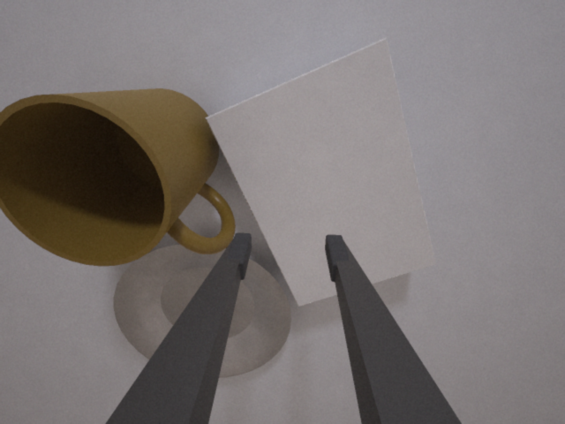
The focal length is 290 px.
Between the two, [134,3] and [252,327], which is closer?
[134,3]

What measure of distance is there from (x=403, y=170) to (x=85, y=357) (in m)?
0.390

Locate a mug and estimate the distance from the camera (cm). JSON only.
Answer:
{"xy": [107, 174], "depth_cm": 20.4}

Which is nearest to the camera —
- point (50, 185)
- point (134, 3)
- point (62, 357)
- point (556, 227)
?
point (50, 185)

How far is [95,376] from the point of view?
1.123 ft

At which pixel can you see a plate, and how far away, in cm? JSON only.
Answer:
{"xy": [173, 286], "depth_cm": 28.1}

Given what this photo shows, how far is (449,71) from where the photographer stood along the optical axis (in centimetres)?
20.4

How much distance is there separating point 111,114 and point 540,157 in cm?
30.0

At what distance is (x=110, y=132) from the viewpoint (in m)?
0.211

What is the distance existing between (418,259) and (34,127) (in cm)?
25.3

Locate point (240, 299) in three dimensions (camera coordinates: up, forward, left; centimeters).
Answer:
(-8.7, 28.7, 4.2)

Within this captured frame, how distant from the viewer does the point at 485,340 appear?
0.314 m

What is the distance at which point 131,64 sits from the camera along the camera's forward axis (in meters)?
0.204

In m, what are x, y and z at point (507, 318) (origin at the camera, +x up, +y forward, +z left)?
(-0.112, 0.301, -0.237)

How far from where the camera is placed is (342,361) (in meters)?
0.330

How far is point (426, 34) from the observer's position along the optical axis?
19.5cm

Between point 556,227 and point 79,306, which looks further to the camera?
point 79,306

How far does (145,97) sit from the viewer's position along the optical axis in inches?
6.13

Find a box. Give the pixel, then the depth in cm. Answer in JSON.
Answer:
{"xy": [330, 171], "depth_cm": 19.3}

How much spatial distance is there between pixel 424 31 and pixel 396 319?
0.261 metres
